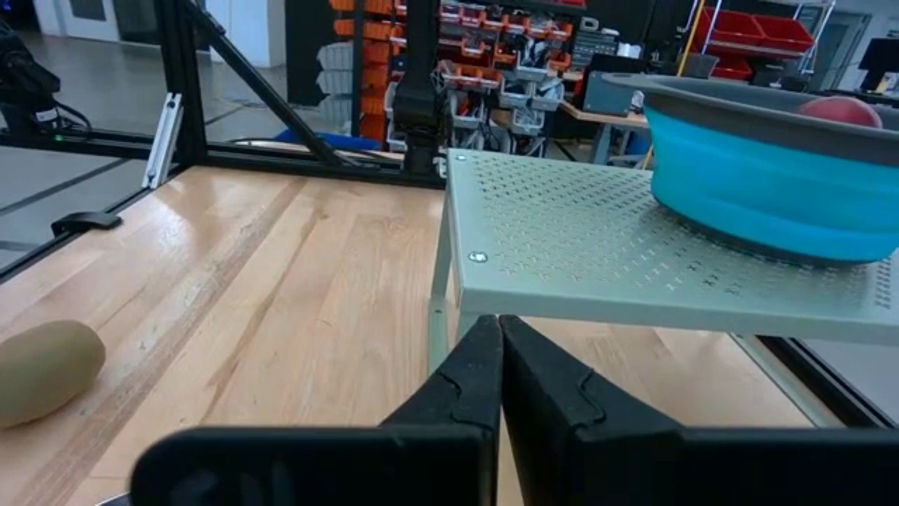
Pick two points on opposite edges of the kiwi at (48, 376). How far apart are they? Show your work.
True size ≈ 5.3 cm
Edges: (32, 328), (59, 406)
Size in the image = √((59 - 32)² + (406 - 328)²) = 83 px
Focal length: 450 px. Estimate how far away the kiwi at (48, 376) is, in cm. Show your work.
Distance from the camera = focal length · true size / size in the image = 450 · 5.3 / 83 = 28.7 cm
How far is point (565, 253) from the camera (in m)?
0.24
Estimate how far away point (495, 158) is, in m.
0.39
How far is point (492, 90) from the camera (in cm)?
229.1
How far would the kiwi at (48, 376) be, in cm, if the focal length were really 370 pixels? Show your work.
Distance from the camera = focal length · true size / size in the image = 370 · 5.3 / 83 = 23.6 cm
